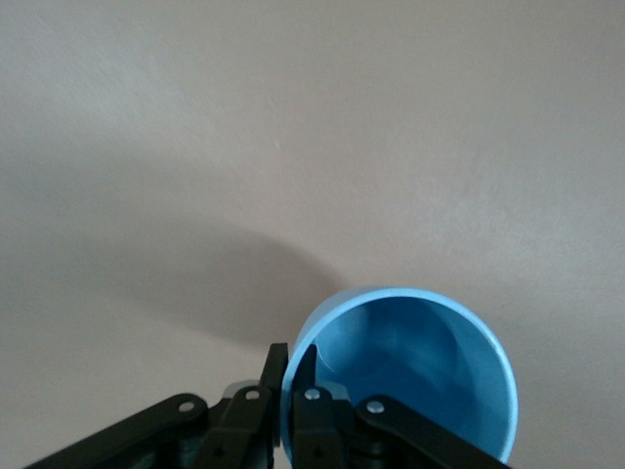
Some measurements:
Find the real distance, not the image one, between pixel (406, 209) and pixel (588, 195). (Unit: mm) A rough figure will do.
Answer: Roughly 127 mm
How far into the scene is the blue cup at pixel (409, 377), counting from the camera in mm? A rough figure will do.
Answer: Roughly 192 mm
Estimate how far the blue cup at pixel (409, 377) lies from pixel (467, 157) in the physical scene. (Unit: mm) A rough figure will do.
Answer: Roughly 152 mm
please estimate depth for pixel (437, 327)
(Unit: mm) A rough figure will do.
Answer: Roughly 182 mm
Let me know whether pixel (32, 43) is farther from the camera than 100 mm. (yes/no)
Answer: Yes
Distance of pixel (406, 209) from the lens in mm? A rough figure will do.
Answer: Roughly 259 mm
